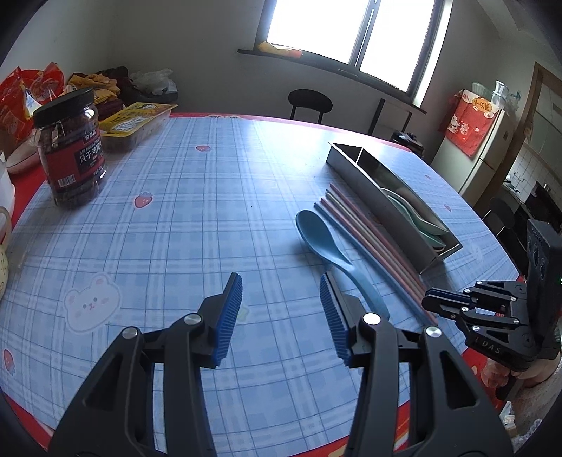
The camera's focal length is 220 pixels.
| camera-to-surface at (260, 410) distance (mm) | 108 |
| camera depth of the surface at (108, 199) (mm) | 211 |
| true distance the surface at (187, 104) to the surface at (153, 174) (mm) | 1017 |
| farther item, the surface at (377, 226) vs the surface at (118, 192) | surface at (377, 226) |
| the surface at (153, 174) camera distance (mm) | 265 |
